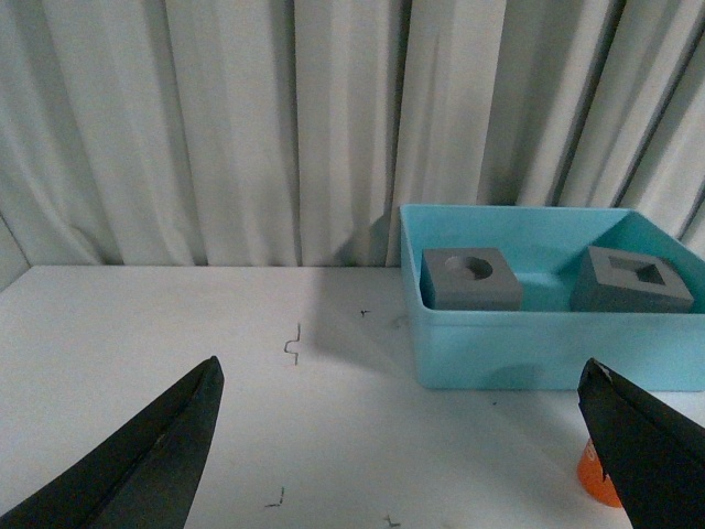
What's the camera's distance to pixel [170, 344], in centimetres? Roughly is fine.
50 centimetres
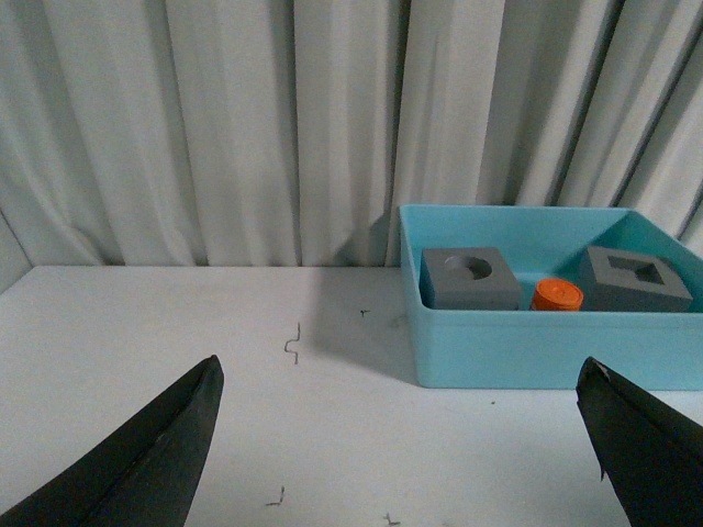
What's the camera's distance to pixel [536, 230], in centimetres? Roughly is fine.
59 centimetres
